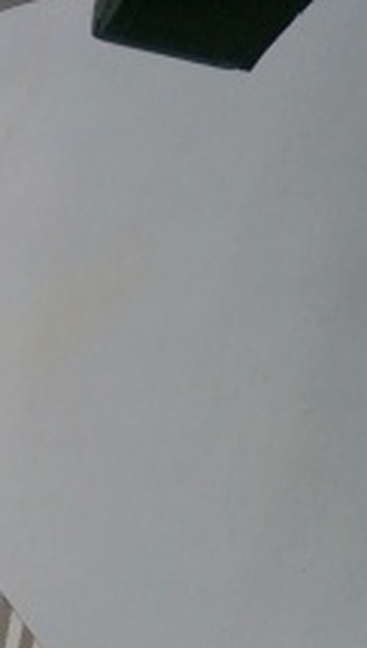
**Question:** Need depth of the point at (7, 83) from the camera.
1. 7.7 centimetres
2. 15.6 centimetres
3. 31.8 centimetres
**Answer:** 3.

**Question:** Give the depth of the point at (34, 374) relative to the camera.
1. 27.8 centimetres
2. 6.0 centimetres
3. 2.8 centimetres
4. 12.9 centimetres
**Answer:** 1.

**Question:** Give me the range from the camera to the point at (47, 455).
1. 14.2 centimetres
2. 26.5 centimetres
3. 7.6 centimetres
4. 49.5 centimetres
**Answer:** 2.

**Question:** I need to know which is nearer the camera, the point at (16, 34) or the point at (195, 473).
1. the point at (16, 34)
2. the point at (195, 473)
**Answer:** 2.

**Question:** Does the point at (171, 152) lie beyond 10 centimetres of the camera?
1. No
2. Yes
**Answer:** 2.

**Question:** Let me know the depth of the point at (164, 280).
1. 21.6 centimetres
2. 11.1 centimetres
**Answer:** 1.

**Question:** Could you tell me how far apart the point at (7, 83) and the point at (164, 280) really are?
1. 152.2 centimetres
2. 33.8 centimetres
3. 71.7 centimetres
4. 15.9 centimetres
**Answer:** 4.

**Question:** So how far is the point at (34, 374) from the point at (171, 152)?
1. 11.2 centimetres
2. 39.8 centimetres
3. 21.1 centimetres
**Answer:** 1.

